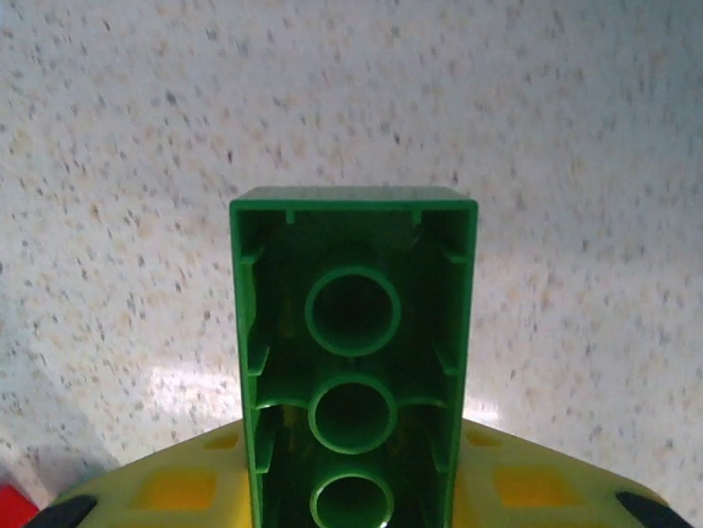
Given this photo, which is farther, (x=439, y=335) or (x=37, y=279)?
(x=37, y=279)

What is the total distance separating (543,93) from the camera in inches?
6.28

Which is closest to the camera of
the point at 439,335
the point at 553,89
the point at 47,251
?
the point at 439,335

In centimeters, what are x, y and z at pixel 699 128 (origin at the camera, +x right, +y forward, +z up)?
(11.4, 15.7, 4.4)

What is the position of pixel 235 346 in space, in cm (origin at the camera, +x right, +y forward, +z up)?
(-4.4, 18.2, -3.2)

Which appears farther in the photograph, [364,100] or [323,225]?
[364,100]

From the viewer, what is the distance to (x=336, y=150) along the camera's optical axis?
6.61 inches

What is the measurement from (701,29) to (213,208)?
0.17 m

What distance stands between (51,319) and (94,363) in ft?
0.08

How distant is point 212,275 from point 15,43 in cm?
11.0

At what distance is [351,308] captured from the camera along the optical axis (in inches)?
3.08

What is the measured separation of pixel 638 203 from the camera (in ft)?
0.53

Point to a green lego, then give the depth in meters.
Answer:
(353, 335), 0.072 meters

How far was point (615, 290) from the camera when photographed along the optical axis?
16.7cm

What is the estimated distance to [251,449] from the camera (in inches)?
2.73

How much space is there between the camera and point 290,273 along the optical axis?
0.08m

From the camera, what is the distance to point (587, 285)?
16.8cm
